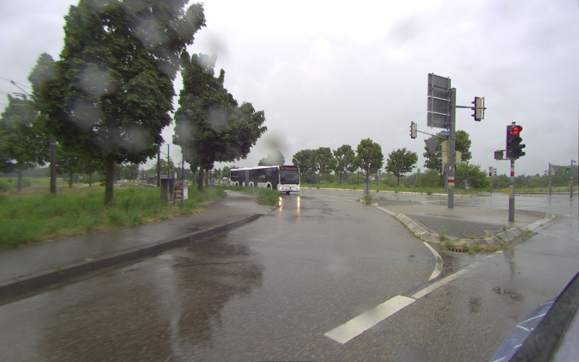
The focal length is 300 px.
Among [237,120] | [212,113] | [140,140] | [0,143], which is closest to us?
[140,140]

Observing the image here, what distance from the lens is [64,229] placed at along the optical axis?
266 inches

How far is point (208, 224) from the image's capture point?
8716 millimetres

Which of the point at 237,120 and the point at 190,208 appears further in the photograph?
the point at 237,120

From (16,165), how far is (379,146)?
54.6 m

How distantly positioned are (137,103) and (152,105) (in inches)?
17.7

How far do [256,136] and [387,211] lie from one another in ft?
35.7

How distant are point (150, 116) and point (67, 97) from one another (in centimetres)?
234

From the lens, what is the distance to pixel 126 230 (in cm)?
778

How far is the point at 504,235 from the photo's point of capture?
7179 mm

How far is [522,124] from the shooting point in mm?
10399

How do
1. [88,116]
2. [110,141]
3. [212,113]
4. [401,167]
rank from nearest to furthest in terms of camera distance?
[88,116], [110,141], [212,113], [401,167]

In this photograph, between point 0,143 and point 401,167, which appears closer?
point 0,143

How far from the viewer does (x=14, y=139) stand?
25.0 metres

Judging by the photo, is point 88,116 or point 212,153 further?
point 212,153

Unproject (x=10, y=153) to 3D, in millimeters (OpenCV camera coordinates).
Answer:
(-22636, -1899, 24624)

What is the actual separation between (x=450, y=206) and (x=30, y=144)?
3285cm

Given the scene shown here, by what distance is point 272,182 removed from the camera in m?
32.0

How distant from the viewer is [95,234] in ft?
22.8

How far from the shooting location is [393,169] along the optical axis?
178ft

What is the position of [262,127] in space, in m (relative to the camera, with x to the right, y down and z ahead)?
(-1.71, -3.59, 22.36)

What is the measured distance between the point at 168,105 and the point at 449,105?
13.8 meters

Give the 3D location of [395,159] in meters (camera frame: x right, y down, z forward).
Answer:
(19.53, -3.12, 53.34)
